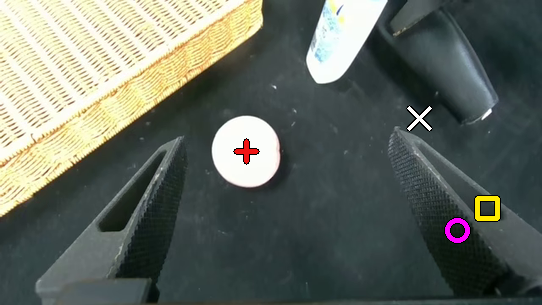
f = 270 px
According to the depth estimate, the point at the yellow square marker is 3.2 in from the camera.
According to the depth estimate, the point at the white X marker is 12.7 in from the camera.
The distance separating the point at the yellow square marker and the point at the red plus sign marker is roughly 7.7 in.
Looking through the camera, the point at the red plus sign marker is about 10.1 in away.
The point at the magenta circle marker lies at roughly 3.2 in from the camera.
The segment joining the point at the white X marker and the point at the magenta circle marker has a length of 11.0 in.
